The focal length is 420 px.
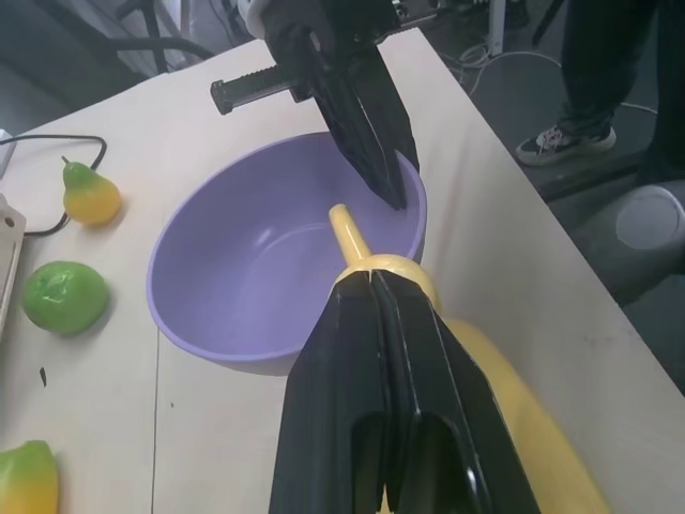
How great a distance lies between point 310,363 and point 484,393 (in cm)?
2.6

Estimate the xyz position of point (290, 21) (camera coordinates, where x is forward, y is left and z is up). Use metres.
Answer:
(0.189, 0.023, 0.107)

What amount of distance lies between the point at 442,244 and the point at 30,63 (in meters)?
0.976

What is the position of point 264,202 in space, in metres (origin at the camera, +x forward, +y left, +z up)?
(0.234, 0.043, 0.031)

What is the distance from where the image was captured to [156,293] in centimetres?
18.7

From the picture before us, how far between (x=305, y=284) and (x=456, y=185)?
0.238 metres

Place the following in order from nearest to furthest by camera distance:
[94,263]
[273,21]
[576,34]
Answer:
[273,21]
[94,263]
[576,34]

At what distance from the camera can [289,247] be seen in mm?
232

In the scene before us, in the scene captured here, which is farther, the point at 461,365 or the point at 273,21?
the point at 273,21

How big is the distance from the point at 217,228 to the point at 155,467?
22.6cm

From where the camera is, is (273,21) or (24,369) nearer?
(273,21)

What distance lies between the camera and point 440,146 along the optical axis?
0.432 m

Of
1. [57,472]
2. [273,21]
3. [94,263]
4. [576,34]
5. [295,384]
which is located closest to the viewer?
[295,384]

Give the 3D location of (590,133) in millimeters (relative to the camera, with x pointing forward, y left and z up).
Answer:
(1185, -703, 356)

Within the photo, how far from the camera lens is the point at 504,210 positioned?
0.368m

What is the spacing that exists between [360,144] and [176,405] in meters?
0.279

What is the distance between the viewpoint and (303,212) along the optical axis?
0.235 metres

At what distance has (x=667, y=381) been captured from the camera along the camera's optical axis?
264 mm

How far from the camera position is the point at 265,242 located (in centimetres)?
23.9

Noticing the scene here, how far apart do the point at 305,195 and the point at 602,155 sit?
4.254ft

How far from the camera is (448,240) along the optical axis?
0.365 metres

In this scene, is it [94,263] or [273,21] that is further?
[94,263]

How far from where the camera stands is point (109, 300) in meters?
0.451
